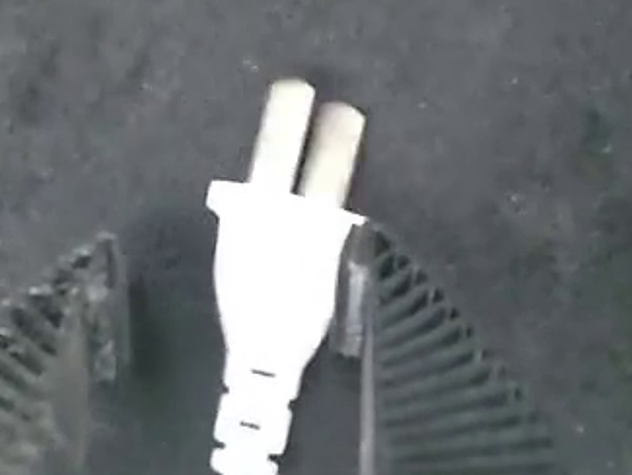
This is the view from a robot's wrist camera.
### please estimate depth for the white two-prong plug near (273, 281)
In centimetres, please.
11.9

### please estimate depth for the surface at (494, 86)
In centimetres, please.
12.9

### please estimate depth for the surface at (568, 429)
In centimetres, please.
14.0

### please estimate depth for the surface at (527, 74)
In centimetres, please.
13.0

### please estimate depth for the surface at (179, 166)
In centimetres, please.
12.3

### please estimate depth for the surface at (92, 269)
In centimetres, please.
11.5

